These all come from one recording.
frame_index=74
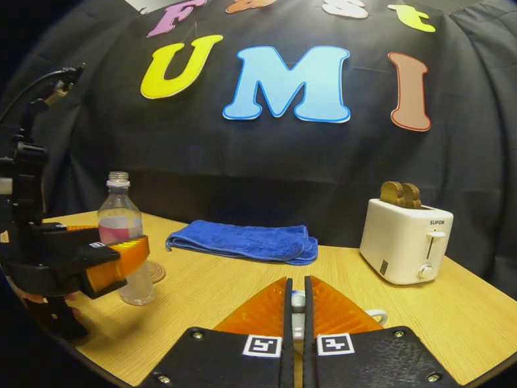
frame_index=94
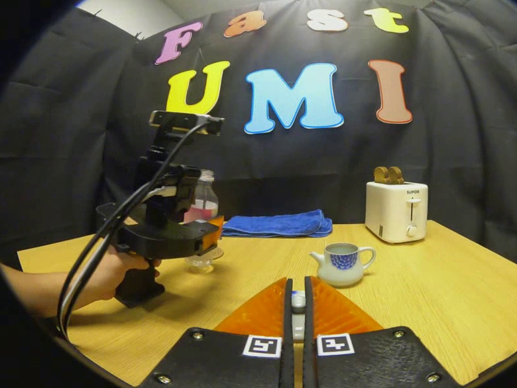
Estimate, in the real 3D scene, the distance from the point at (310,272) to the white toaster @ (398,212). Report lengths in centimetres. 25.8 centimetres
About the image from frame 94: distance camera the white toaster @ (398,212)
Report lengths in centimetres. 41.1 centimetres
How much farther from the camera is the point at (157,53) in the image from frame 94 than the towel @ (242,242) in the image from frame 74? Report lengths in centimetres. 33.5 centimetres
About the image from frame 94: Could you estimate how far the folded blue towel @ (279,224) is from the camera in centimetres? 63.6 centimetres
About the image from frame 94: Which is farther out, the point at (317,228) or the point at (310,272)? The point at (317,228)
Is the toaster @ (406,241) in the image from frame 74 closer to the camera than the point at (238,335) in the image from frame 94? No
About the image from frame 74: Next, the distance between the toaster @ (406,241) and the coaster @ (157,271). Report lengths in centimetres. 44.7 centimetres
